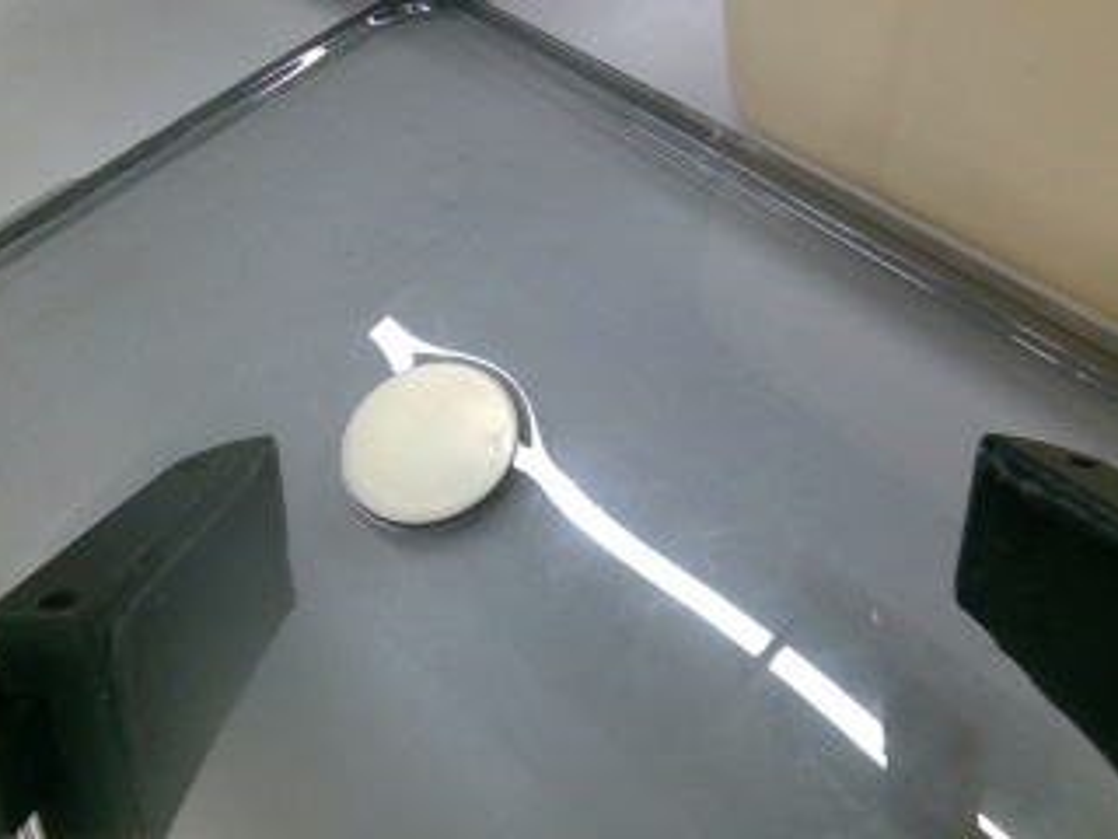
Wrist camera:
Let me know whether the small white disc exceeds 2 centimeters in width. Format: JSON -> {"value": true}
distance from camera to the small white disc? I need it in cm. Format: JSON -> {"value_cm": 14.9}
